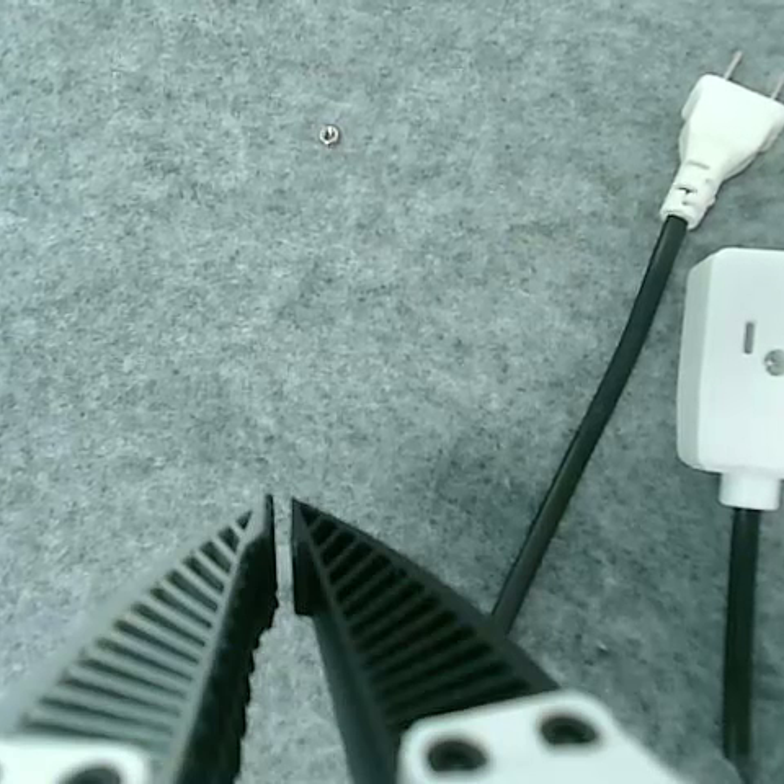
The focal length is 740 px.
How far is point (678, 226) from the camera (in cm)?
17.9
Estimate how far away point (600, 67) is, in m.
0.200
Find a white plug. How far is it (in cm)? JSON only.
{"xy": [768, 322], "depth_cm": 15.8}
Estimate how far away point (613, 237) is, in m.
0.190
